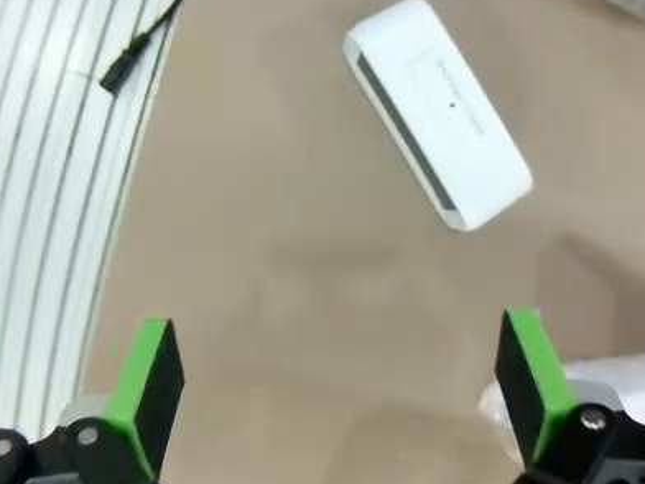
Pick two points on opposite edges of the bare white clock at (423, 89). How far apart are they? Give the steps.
Physical size ≈ 13.2 cm
Opposite edges: (377, 13), (498, 213)
Apparent size = √((498 − 377)² + (213 − 13)²) = 234 px
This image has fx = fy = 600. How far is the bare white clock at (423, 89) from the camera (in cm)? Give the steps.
Distance = focal length × physical size / apparent size = 600 × 13.2 / 234 = 33.8 cm
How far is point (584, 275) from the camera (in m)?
0.39
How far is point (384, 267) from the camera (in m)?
0.39
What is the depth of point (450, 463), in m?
0.39
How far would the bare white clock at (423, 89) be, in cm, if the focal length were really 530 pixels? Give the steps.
Distance = focal length × physical size / apparent size = 530 × 13.2 / 234 = 29.9 cm
